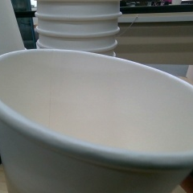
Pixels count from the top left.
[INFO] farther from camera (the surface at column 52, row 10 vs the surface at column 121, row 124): the surface at column 52, row 10
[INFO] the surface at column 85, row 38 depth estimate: 0.155 m
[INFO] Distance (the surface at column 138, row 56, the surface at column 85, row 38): 1.541 m
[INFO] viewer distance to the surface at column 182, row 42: 1.554 m
